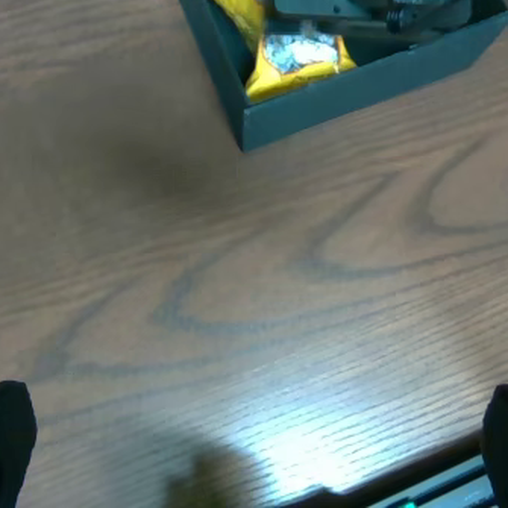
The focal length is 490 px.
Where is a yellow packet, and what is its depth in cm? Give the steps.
Position in the image: (299, 59)
Edges: (253, 71), (343, 41)
Span in the image = √((343 − 253)² + (71 − 41)²) = 95 px
True span ≈ 7.0 cm
Depth = focal length × true span ÷ span in the image = 490 × 7.0 ÷ 95 = 36.1 cm
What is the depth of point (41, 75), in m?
0.40
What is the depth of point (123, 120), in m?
0.39
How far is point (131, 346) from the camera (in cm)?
35.9
